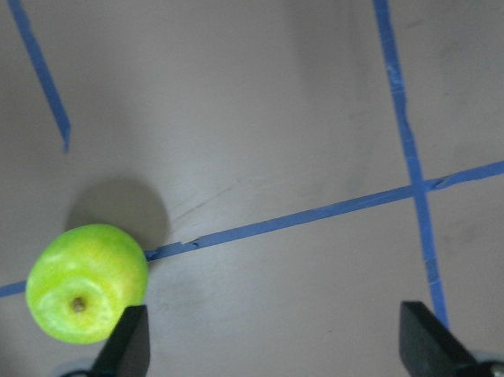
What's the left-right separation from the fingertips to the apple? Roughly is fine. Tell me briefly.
11 centimetres left or so.

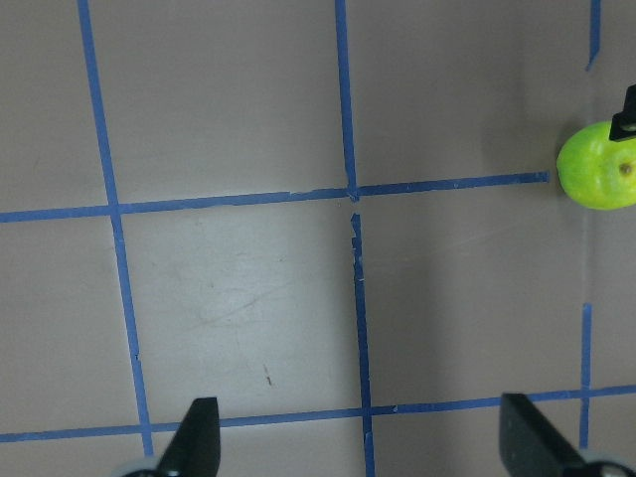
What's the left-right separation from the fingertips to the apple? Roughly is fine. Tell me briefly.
22 centimetres right or so.

